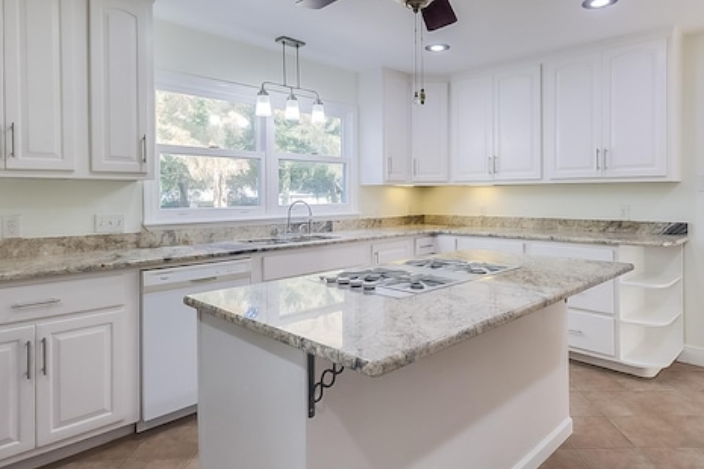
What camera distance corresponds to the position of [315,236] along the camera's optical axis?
141 inches

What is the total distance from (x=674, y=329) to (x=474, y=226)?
1913 mm

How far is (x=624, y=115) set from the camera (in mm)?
3051

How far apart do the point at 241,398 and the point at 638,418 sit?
2.23m

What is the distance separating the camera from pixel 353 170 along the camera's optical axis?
4.24m

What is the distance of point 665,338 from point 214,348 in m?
3.10

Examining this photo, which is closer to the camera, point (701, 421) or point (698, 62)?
point (701, 421)

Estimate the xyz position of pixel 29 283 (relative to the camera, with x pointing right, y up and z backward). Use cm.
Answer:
(-141, -21, -218)

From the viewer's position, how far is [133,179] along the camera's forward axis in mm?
2752

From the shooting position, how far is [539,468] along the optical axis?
2053 mm

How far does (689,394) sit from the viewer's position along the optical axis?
2.65 metres

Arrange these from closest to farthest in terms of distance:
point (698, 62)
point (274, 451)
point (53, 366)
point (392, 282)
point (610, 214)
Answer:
point (274, 451)
point (392, 282)
point (53, 366)
point (698, 62)
point (610, 214)

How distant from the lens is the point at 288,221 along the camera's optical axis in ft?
12.3

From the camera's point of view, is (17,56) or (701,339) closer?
(17,56)

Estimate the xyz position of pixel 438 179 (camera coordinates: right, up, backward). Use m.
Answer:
(0.85, 0.54, -4.27)

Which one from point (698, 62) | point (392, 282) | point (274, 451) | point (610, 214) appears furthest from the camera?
point (610, 214)

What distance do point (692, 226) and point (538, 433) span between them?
6.99 feet

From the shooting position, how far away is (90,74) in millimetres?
2524

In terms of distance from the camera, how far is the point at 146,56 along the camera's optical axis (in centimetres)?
269

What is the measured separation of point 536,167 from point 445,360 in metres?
2.58

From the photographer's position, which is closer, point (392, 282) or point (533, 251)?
point (392, 282)

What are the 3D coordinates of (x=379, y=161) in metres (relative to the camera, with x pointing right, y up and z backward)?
(0.27, 0.68, -4.11)

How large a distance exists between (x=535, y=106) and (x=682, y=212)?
1.39 meters
